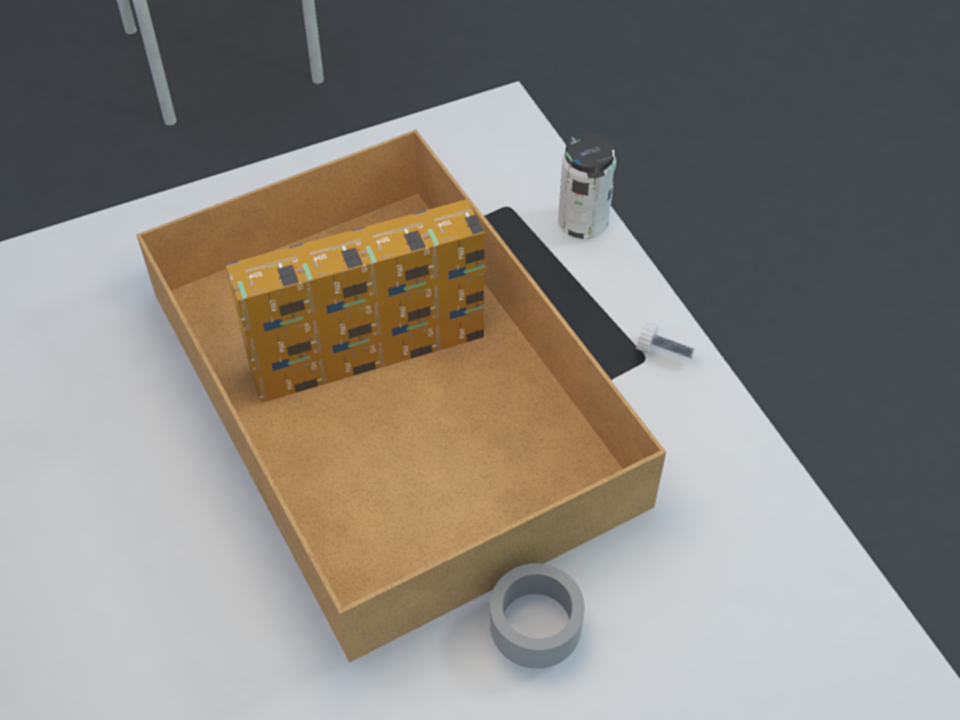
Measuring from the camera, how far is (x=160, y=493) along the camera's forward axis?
58.84 inches

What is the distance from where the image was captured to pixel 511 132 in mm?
1878

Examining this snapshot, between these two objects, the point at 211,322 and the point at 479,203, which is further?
the point at 479,203

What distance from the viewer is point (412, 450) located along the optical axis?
1529 mm

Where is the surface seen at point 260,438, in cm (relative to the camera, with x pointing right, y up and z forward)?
(-27.0, -9.6, 153.9)

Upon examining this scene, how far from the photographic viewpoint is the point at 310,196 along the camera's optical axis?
169.0 cm

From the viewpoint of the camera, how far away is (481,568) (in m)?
1.363

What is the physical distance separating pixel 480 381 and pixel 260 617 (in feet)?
1.336

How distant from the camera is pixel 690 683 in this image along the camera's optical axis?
1.351 metres

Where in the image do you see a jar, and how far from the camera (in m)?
[586, 185], 1.656 m

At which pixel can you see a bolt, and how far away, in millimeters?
(663, 342), 1604 millimeters

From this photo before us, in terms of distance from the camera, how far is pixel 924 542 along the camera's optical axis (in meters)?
2.349

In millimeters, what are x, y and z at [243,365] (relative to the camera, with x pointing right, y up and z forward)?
(-303, -7, 1607)

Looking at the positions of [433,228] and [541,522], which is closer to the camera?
[541,522]

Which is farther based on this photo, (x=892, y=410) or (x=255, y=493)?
(x=892, y=410)

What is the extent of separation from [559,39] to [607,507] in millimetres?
2082

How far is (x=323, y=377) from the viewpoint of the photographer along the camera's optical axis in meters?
1.576

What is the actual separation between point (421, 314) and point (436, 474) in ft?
0.656

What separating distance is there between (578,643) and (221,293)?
677mm
